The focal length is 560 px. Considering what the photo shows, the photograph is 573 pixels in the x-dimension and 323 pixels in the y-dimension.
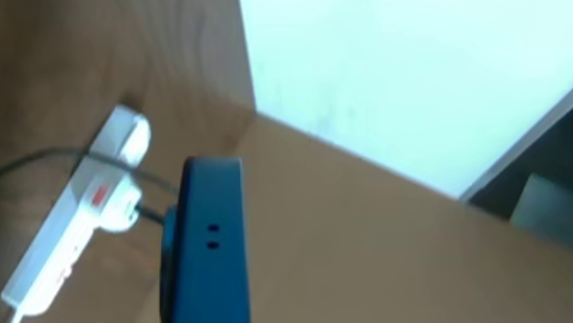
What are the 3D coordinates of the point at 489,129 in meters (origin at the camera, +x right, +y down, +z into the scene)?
(0.233, -0.036, 0.696)

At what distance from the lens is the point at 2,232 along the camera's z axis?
1.403ft

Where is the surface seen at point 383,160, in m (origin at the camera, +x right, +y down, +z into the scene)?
(0.147, 0.000, 0.912)

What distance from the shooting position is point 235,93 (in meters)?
0.845

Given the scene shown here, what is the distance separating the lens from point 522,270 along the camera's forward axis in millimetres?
851

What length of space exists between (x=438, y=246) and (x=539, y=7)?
17.85 inches

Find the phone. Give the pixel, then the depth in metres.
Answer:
(206,296), 0.081 metres

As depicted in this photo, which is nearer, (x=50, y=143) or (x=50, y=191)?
(x=50, y=143)

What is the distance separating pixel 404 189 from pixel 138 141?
1.649ft

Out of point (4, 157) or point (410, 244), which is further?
point (410, 244)

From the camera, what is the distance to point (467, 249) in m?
0.867

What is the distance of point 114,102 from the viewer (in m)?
0.515

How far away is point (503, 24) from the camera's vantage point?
1.738ft

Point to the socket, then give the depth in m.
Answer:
(78, 213), 0.484 m

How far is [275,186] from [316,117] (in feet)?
0.421

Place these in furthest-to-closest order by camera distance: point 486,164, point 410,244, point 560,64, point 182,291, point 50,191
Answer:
point 410,244 > point 486,164 > point 560,64 > point 50,191 > point 182,291

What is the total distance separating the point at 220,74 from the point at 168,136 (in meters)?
0.123

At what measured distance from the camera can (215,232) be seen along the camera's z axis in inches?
3.68

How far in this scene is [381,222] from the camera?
889 mm
